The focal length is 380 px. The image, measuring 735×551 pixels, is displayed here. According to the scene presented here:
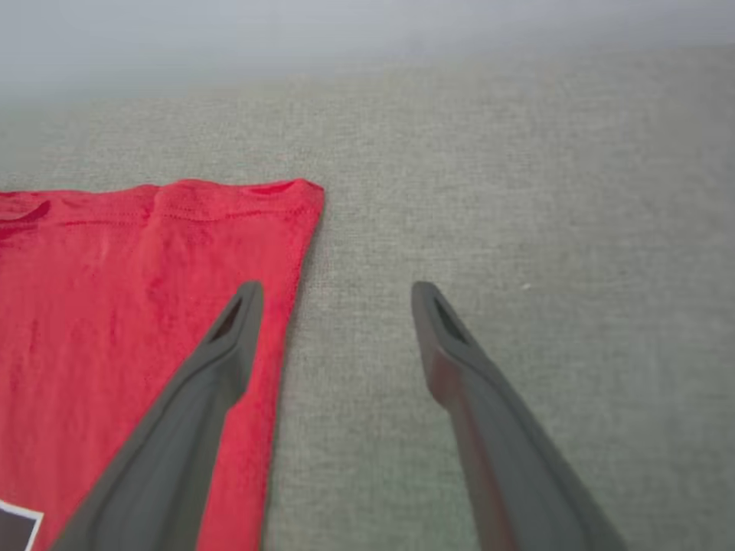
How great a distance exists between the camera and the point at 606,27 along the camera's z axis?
0.330 meters

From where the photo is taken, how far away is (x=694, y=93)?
207 mm

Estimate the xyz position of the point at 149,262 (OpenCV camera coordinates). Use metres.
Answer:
(-0.109, -0.006, 0.177)

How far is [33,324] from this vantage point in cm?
16.8

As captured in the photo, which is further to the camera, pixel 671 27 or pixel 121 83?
pixel 121 83

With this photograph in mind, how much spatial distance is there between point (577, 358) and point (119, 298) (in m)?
0.204

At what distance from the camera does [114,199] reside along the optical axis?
0.651 ft

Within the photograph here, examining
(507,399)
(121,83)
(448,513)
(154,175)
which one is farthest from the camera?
(121,83)

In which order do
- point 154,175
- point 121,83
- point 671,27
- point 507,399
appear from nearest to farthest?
point 507,399
point 154,175
point 671,27
point 121,83

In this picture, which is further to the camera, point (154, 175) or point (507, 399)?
point (154, 175)

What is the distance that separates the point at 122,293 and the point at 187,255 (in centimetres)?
3.6

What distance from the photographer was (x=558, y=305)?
6.25 inches

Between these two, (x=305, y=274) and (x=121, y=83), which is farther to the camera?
(x=121, y=83)

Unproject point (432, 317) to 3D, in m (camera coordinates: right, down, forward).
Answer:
(0.016, 0.010, 0.094)

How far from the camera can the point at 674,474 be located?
13.4 centimetres

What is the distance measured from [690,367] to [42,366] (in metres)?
0.274

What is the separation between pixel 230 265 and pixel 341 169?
0.248 ft

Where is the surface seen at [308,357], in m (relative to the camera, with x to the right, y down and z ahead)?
(-0.025, 0.034, 0.155)

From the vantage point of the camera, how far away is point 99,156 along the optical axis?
0.217 m

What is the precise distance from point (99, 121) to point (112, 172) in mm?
58

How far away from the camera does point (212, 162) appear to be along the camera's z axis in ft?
0.674

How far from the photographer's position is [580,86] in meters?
0.213

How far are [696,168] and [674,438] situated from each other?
0.414ft
